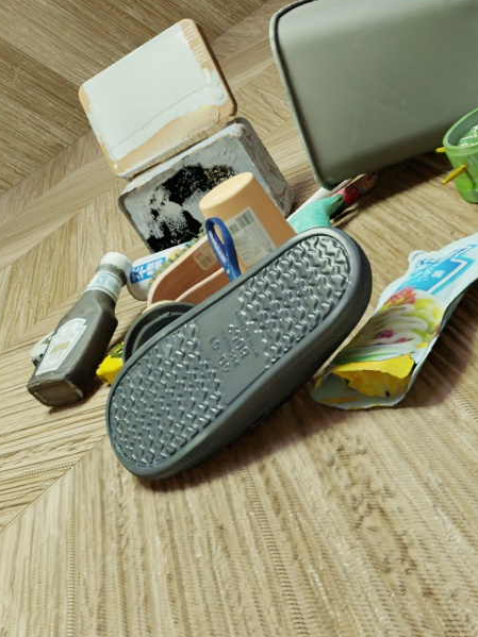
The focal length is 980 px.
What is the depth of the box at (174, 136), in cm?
116.7
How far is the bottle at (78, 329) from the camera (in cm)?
107.4
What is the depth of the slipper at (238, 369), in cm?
74.8
